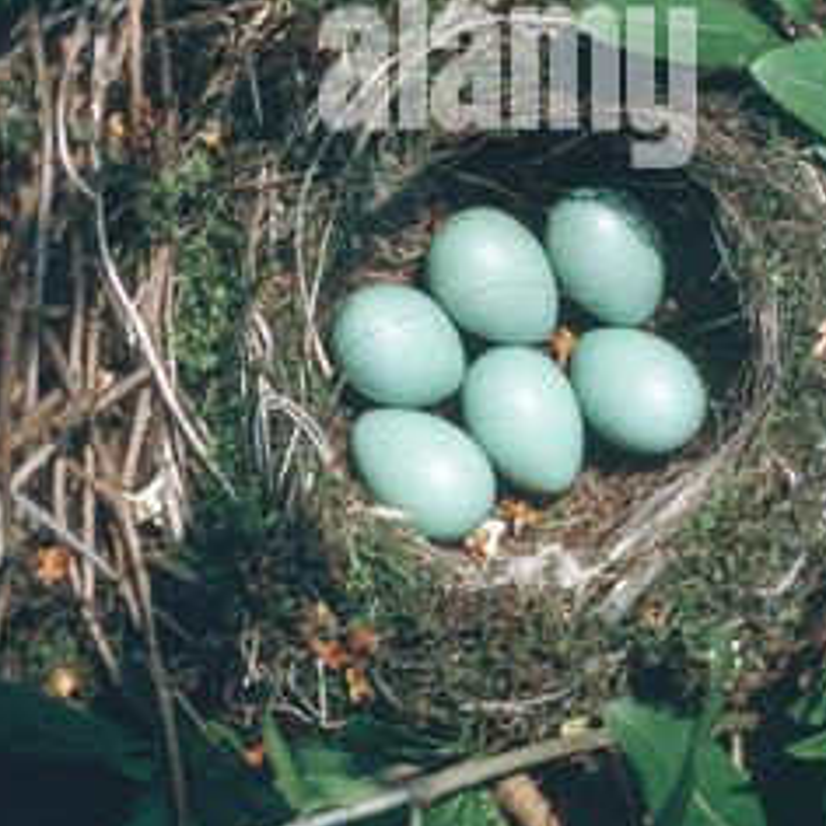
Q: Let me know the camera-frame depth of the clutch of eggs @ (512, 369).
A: 37.9 centimetres
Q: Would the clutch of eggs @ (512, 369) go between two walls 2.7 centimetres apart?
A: no
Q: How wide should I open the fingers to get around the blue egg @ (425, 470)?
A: 1.8 centimetres
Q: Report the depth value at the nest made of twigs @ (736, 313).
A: 38.8 centimetres
